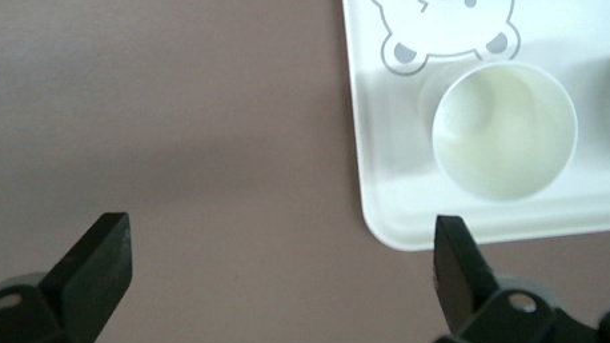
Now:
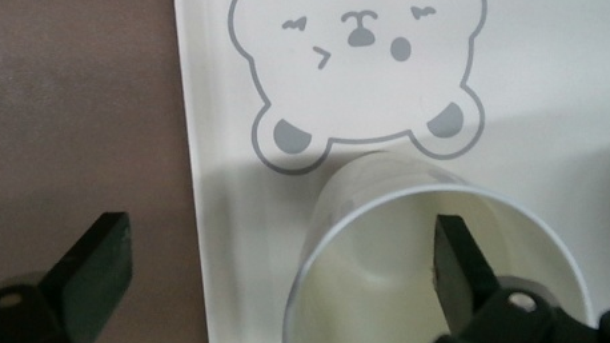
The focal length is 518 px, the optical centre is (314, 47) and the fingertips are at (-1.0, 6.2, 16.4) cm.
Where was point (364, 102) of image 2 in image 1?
[448, 32]
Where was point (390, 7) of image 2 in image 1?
out of view
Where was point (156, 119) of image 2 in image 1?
[324, 44]
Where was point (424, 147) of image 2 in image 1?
[483, 59]
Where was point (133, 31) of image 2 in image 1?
out of view
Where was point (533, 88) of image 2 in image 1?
[550, 23]
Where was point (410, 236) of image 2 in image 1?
[478, 111]
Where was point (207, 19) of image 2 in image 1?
out of view
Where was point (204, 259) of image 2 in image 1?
[357, 128]
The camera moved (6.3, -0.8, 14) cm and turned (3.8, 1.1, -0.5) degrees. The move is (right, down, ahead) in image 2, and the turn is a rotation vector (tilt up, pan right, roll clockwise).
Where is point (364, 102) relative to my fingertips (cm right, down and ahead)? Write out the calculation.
Same point in image 1: (448, 32)
Lens distortion: small
Corrected for the turn = (448, 32) rotated by (-3.8, -1.1, 0.5) degrees = (437, 67)
Disparity in x = 437 - 364 = 73 px
Pixels from centre = 437 - 314 = 123 px
Depth = (focal length * move right - pixels from centre * move ahead) / disparity = (518 * 6.3 - 123 * 14) / 73 = (3263.4 - 1722) / 73 = 1541.4 / 73 = 21.1 cm
Right of the camera = (x - centre x) * depth / focal length = (364 - 314) * 21.1 / 518 = 2.0 cm
Down from the camera = (y - centre y) * depth / focal length = (102 - 47) * 21.1 / 518 = 2.2 cm
From the fingertips = (right, down, depth) - fingertips = (2.0, 2.2, 21.1) - (-1.0, 6.2, 16.4) = (3.0, -4.0, 4.7) cm
Would closing now pinch that exact spot? no
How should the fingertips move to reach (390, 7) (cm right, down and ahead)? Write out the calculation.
Same point in image 1: out of view, so can't triangulate
Depth by eye ~ 20.7 cm
Right of the camera = (x - centre x) * depth / focal length = (390 - 314) * 20.7 / 518 = 3.0 cm
Down from the camera = (y - centre y) * depth / focal length = (7 - 47) * 20.7 / 518 = -1.6 cm
From the fingertips = (right, down, depth) - fingertips = (3.0, -1.6, 20.7) - (-1.0, 6.2, 16.4) = (4.0, -7.8, 4.3) cm
Would closing now pinch that exact spot? no
